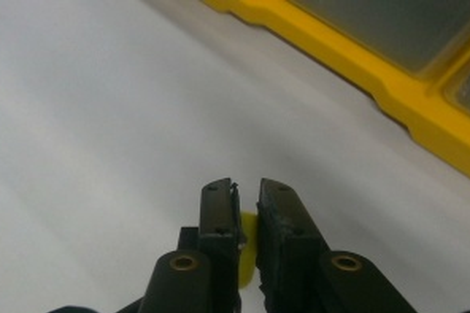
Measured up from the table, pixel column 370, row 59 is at 25 mm.
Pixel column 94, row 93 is 0 mm above the table.
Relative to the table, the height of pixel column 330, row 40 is 24 mm.
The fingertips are 77 mm off the table.
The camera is 188 mm above the table.
